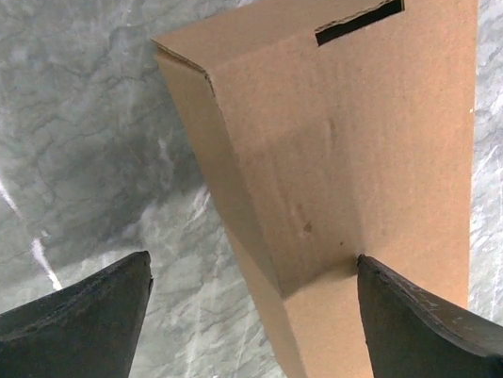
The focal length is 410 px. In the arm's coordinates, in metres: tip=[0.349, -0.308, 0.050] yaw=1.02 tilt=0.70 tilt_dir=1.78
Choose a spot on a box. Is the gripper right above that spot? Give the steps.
Box: at (321, 79)
Where the gripper would land: (252, 262)
Gap right in the picture ≈ 0.009 m
Gap up in the picture ≈ 0.065 m
Picture right, in the arm's axes = (cos(yaw), sin(yaw)) = (cos(1.02), sin(1.02)) = (0.523, 0.852)
Picture up, in the arm's axes = (-sin(yaw), cos(yaw)) = (-0.852, 0.523)
Move = gap right × picture right + gap up × picture up = 0.009 × (0.523, 0.852) + 0.065 × (-0.852, 0.523) = (-0.051, 0.042) m
Goal = tip + move = (0.349, -0.308) + (-0.051, 0.042) = (0.298, -0.266) m
Distance to move = √((-0.051)² + 0.042²) = 0.066 m
Lined up (within 0.02 m)? 0.066 ≥ 0.02, so no
